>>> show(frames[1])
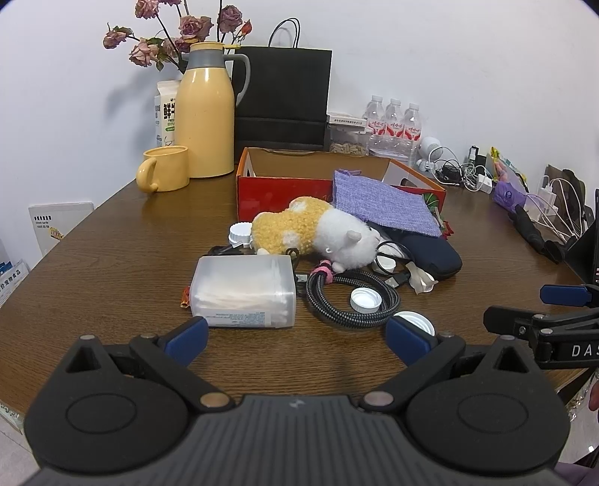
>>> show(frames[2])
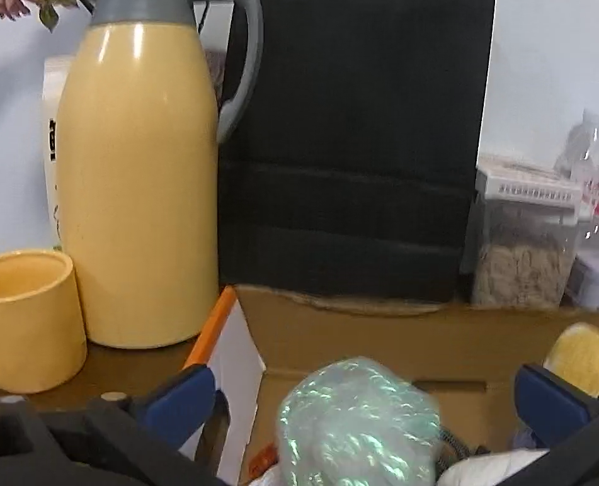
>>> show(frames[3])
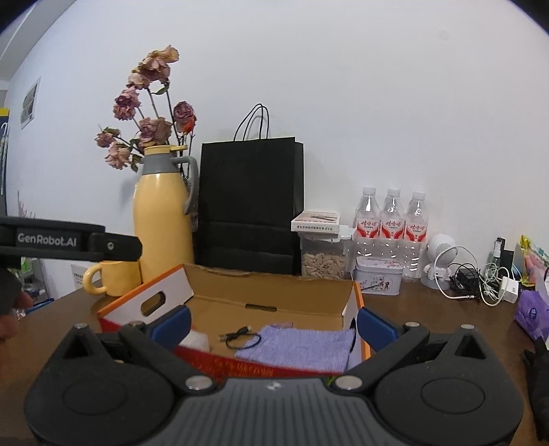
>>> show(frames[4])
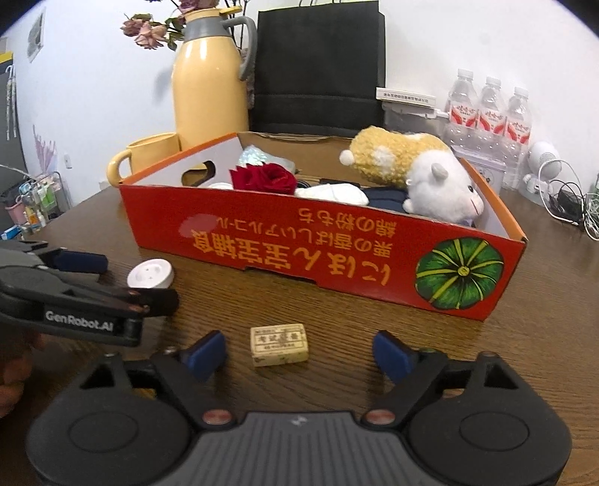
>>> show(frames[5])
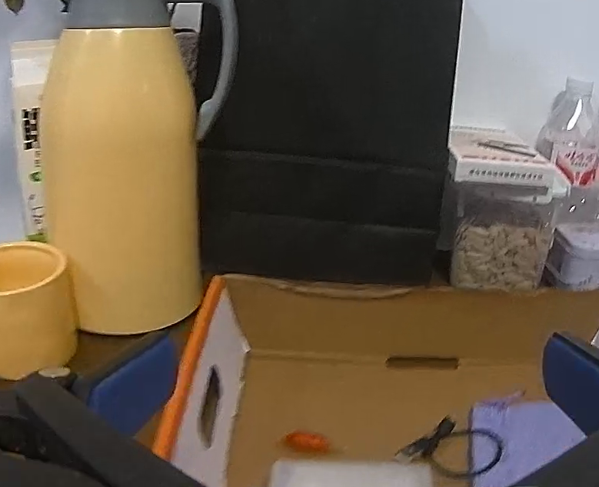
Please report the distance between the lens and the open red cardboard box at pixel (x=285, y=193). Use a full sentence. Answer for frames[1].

From the lens, the open red cardboard box at pixel (x=285, y=193) is about 14.6 in away.

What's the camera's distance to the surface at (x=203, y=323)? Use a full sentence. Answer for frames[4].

The surface at (x=203, y=323) sits 6.9 in from the camera.

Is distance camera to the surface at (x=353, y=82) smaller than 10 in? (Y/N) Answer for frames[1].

N

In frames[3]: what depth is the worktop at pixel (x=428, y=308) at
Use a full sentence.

The worktop at pixel (x=428, y=308) appears at a camera distance of 17.5 in.

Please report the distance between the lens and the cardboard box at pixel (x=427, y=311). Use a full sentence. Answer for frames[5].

The image puts the cardboard box at pixel (x=427, y=311) at a depth of 17.1 in.

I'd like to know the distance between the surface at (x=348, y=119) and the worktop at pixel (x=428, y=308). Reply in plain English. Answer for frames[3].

Straight-line distance, the surface at (x=348, y=119) to the worktop at pixel (x=428, y=308): 19.0 in.

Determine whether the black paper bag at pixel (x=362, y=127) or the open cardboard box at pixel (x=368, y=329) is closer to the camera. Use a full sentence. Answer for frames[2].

Between the black paper bag at pixel (x=362, y=127) and the open cardboard box at pixel (x=368, y=329), the lens is nearest to the open cardboard box.

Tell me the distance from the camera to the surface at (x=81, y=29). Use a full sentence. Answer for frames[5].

Along the camera's viewing axis, the surface at (x=81, y=29) is 15.8 in out.

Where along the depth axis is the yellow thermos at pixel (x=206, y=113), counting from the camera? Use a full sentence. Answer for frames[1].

The yellow thermos at pixel (x=206, y=113) lies at roughly 20.1 in from the camera.

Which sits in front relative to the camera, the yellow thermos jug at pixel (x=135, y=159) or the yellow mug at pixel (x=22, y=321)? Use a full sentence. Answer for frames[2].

In the comparison between the yellow thermos jug at pixel (x=135, y=159) and the yellow mug at pixel (x=22, y=321), the closer to the camera is the yellow mug.

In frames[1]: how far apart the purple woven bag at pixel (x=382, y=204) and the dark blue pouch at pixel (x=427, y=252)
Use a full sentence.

The 3D distance between the purple woven bag at pixel (x=382, y=204) and the dark blue pouch at pixel (x=427, y=252) comes to 3.4 in.

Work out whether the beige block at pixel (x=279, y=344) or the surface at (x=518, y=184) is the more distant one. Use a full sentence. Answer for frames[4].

Between the beige block at pixel (x=279, y=344) and the surface at (x=518, y=184), the more distant from the lens is the surface at (x=518, y=184).

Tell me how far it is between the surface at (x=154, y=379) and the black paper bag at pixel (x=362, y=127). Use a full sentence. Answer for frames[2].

Taking depth into account, the surface at (x=154, y=379) and the black paper bag at pixel (x=362, y=127) are 11.3 in apart.

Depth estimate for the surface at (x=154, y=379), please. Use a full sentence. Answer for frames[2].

In camera coordinates, the surface at (x=154, y=379) has a depth of 12.8 in.

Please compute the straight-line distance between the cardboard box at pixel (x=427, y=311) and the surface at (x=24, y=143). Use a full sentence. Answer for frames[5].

The estimated distance from the surface at (x=24, y=143) to the cardboard box at pixel (x=427, y=311) is 15.7 in.

